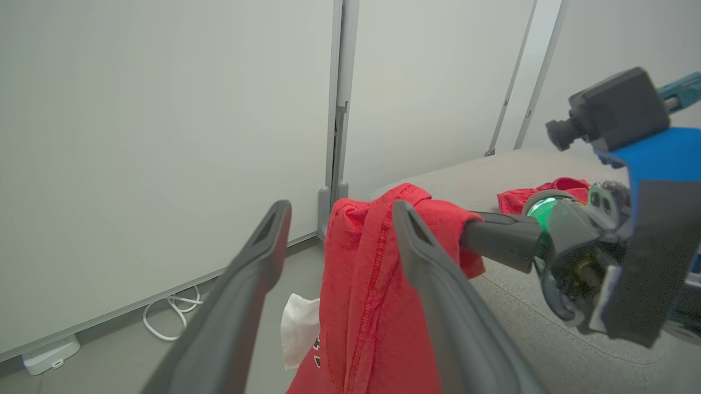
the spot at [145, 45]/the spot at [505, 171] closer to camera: The spot at [145, 45].
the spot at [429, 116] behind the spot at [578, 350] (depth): 759 millimeters.
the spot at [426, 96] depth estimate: 1008 millimeters.
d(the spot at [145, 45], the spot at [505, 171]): 865 millimeters.
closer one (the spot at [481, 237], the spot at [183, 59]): The spot at [481, 237].
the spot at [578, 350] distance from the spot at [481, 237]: 310 millimeters.
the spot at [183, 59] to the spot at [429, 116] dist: 857 millimeters.
